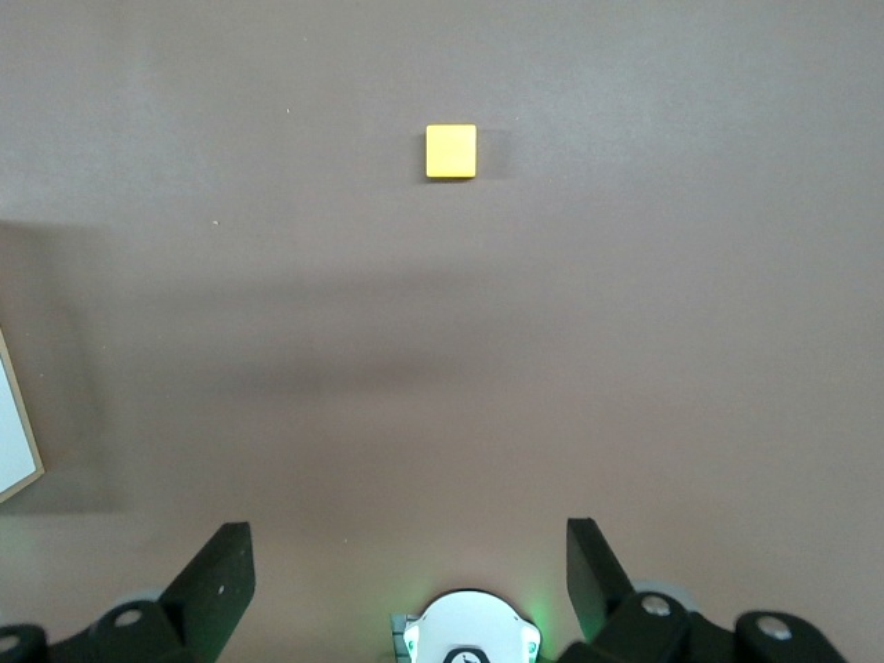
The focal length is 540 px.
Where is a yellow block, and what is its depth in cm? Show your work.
Position in the image: (449, 141)
Endpoints: (451, 125), (451, 177)
Apparent span = 177 − 125 = 52 px
Physical span ≈ 5.1 cm
Depth = focal length × physical span ÷ apparent span = 540 × 5.1 ÷ 52 = 53.0 cm
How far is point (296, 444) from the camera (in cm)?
69.0
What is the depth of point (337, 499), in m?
0.707
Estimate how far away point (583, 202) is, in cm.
58.5
